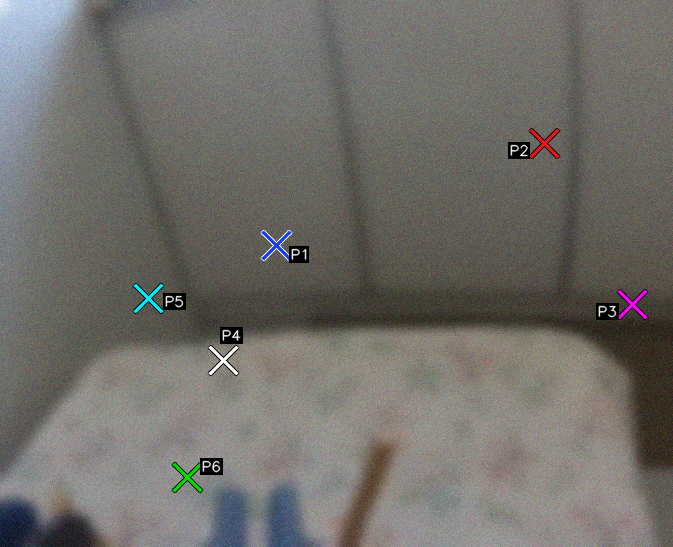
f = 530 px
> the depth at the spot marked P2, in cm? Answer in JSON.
{"result_cm": 86.1}
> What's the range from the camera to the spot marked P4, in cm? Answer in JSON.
{"result_cm": 57.3}
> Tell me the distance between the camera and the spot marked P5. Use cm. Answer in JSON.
{"result_cm": 100.5}
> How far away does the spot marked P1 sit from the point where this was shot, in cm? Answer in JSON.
{"result_cm": 105.7}
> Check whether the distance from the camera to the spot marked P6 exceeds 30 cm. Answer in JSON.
{"result": true}
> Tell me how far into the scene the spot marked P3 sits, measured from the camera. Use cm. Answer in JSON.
{"result_cm": 101.3}
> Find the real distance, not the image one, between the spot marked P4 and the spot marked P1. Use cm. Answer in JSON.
{"result_cm": 50.7}
